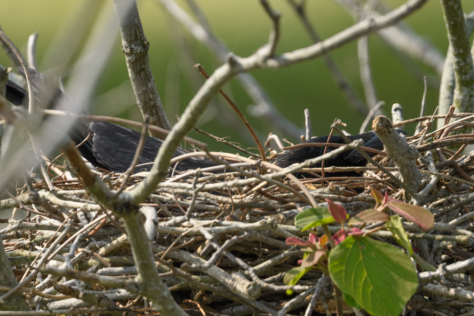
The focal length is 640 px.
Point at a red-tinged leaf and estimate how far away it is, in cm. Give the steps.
Position in the image: (413, 213)
Opposite edges: (388, 200), (434, 224)
Span in pixels = √((434 - 388)² + (224 - 200)²) = 52 px
Real span ≈ 5.4 cm
Distance from the camera = focal length × real span / span in pixels = 640 × 5.4 / 52 = 66.5 cm
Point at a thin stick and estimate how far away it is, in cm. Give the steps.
Position in the image: (238, 112)
Opposite edges: (198, 63), (266, 160)
Span in pixels = √((266 - 198)² + (160 - 63)²) = 118 px
Real span ≈ 13.2 cm
Distance from the camera = focal length × real span / span in pixels = 640 × 13.2 / 118 = 71.6 cm
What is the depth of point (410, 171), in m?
0.784
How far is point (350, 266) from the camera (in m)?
0.643
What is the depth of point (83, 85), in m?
0.581
